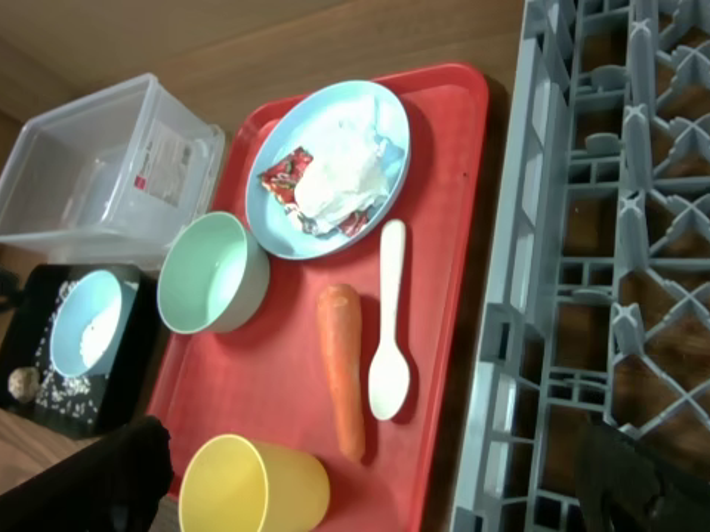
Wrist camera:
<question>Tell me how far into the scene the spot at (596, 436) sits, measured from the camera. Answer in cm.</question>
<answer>Around 8.5 centimeters</answer>
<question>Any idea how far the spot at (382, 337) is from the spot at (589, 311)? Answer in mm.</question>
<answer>Around 144 millimeters</answer>
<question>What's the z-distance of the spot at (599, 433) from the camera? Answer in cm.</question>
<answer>Around 8.4 centimeters</answer>
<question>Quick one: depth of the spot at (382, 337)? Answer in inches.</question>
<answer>Around 14.2 inches</answer>
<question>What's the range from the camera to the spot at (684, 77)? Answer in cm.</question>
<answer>Around 29.6 centimeters</answer>
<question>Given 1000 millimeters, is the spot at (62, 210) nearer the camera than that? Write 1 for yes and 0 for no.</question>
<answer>1</answer>
